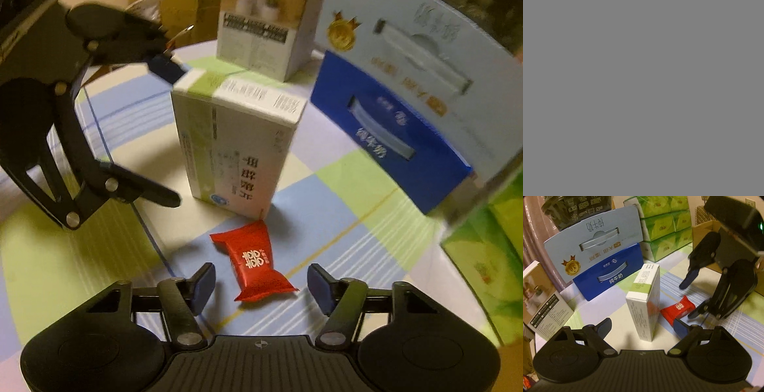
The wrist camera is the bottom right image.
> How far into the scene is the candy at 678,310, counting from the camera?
21.3 cm.
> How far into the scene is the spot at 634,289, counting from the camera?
12.7 cm.
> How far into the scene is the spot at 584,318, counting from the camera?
27.1 cm.
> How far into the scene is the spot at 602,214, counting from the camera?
22.3 cm.
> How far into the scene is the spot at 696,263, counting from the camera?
18.7 cm.
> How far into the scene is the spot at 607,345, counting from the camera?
6.6 cm.
